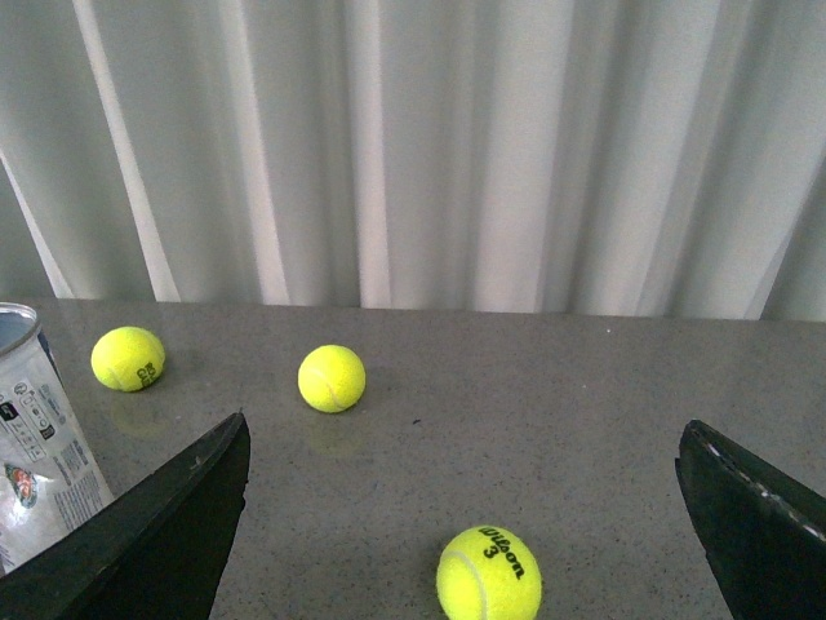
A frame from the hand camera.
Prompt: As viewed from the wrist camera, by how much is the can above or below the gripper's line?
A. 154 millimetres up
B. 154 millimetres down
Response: B

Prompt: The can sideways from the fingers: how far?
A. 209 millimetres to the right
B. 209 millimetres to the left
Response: B

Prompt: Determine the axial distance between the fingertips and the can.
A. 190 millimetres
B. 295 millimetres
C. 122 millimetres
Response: C

